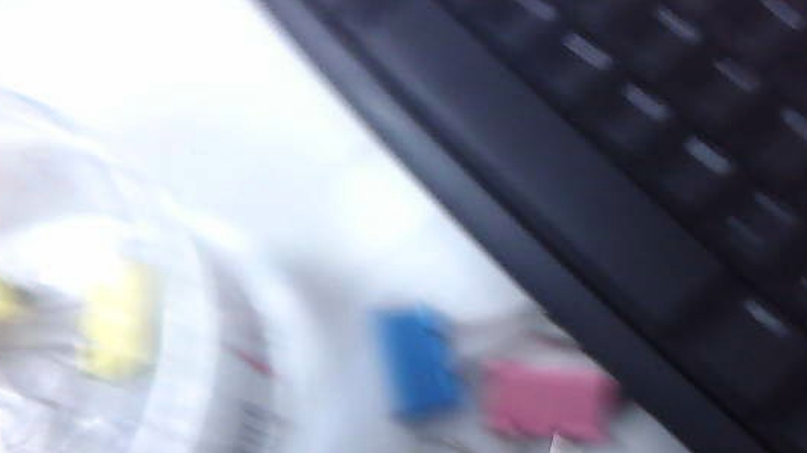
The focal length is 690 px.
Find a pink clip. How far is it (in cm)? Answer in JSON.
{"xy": [550, 400], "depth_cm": 15.3}
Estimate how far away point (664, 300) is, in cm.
14.6
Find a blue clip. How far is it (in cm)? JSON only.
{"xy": [420, 364], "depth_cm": 15.7}
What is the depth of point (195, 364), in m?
0.17
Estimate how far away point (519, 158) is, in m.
0.16
